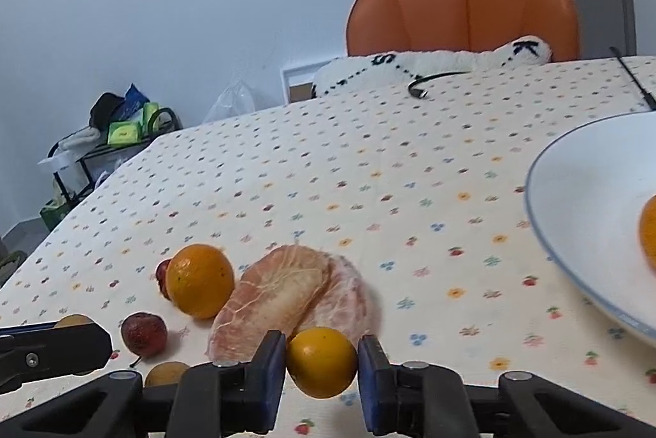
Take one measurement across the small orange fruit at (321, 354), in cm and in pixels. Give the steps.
Actual size: about 2.0 cm
Edges: (321, 327), (321, 398)
Apparent size = 398 - 327 = 71 px
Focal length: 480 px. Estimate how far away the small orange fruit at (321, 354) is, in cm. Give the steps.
Depth = focal length * actual size / apparent size = 480 * 2.0 / 71 = 13.5 cm
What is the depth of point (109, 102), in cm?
180.7
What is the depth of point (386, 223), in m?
0.29
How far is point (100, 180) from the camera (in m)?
1.92
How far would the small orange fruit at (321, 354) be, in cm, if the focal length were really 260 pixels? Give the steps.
Depth = focal length * actual size / apparent size = 260 * 2.0 / 71 = 7.3 cm
